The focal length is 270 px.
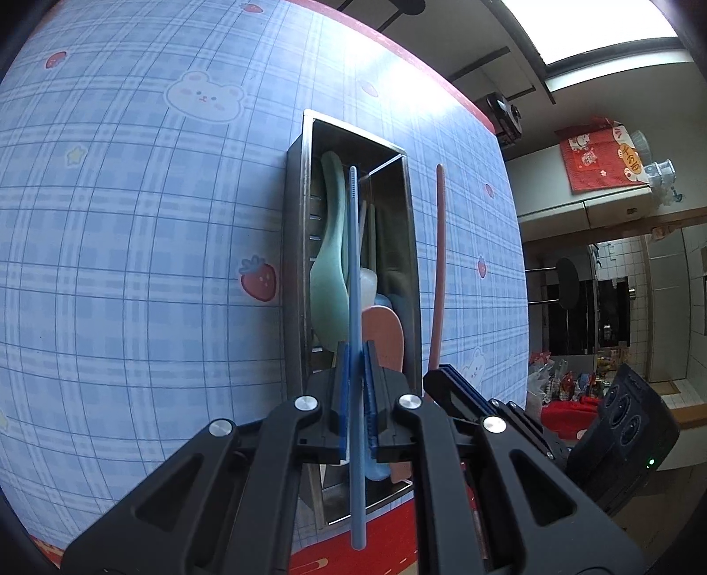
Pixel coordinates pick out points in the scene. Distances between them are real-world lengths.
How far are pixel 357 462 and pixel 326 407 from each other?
52mm

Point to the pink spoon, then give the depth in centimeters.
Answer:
(385,336), 17.2 centimeters

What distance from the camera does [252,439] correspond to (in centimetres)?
6.8

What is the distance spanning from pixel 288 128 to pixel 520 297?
46.0 centimetres

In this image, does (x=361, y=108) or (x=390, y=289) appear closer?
(x=390, y=289)

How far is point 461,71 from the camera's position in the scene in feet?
3.189

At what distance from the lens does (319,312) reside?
0.165 meters

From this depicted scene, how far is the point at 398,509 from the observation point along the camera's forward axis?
0.214 m

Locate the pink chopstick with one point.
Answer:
[439, 266]

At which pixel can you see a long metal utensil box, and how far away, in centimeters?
(305,230), 14.7 centimeters

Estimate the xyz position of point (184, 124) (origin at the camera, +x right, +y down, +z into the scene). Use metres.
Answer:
(-0.119, -0.112, 0.139)

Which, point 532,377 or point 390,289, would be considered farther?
point 532,377

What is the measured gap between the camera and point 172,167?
0.445 feet

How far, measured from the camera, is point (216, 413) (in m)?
0.139

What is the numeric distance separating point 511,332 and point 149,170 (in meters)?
0.498

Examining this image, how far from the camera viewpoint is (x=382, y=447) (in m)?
0.064

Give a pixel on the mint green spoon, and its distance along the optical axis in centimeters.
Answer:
(329, 283), 16.5 centimeters

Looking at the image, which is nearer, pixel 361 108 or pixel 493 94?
pixel 361 108

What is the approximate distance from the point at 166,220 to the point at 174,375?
0.093m

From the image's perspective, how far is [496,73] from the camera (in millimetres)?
925

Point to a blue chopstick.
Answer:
(354, 274)

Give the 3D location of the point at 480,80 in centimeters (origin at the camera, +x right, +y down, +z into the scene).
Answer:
(65.7, -105.6, 100.3)
